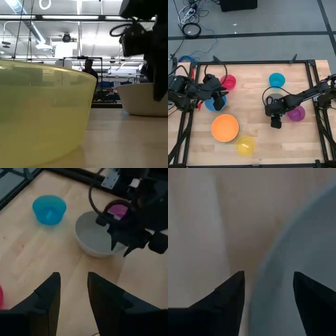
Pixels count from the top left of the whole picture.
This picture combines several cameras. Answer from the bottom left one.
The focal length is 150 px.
The left/right gap between the gripper fingers and the grey bowl located at (98, 240) measures 114 mm to the right.
